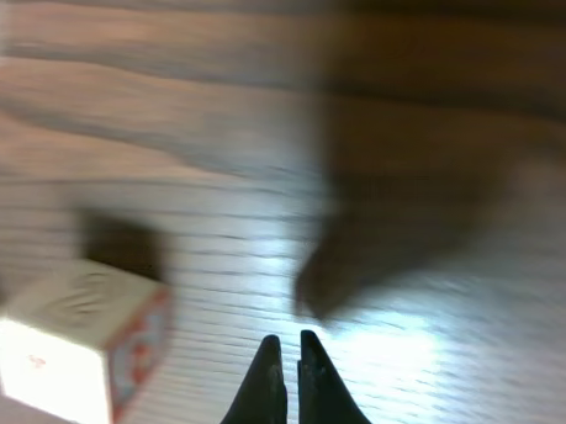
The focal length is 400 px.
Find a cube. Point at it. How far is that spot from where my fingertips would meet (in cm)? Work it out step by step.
Where the fingertips would meet: pixel (277, 366), depth ≈ 9.5 cm
Cube: pixel (78, 333), depth ≈ 9.0 cm
Ahead = object depth - fingertip depth = 9.0 - 9.5 = -0.5 cm
Right of the fingertips ≈ -4.5 cm
Down from the fingertips ≈ -0.9 cm
Distance = √(ahead² + right² + down²) = √((-0.5)² + (-4.5)² + (-0.9)²) = 4.6 cm
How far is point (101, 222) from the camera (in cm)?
11.2
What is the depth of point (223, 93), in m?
0.09
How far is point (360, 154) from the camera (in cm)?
8.3
